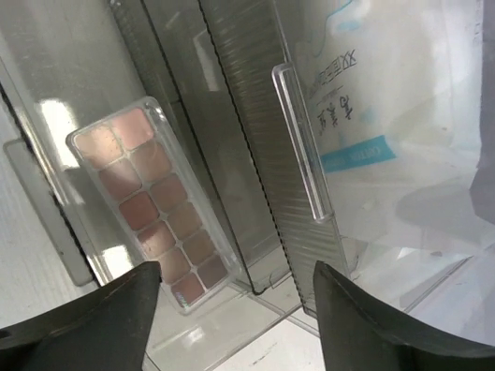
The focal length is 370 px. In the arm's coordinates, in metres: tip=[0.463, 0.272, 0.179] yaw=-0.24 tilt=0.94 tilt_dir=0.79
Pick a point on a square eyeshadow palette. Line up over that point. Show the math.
Square eyeshadow palette: pixel (133, 158)
Spot straight below the gripper: (152, 241)
Offset right in the picture ≈ -0.011 m
Offset up in the picture ≈ 0.049 m
Picture right, in the arm's axes = (cos(yaw), sin(yaw)) = (cos(-0.24), sin(-0.24)) = (0.971, -0.238)
Picture up, in the arm's axes = (-sin(yaw), cos(yaw)) = (0.238, 0.971)
Move = offset right × picture right + offset up × picture up = -0.011 × (0.971, -0.238) + 0.049 × (0.238, 0.971) = (0.001, 0.050) m
Goal = tip + move = (0.463, 0.272) + (0.001, 0.050) = (0.464, 0.322) m
Distance to move = √(0.001² + 0.050²) = 0.050 m
Lined up already (within 0.02 m)? 0.050 ≥ 0.02, so no
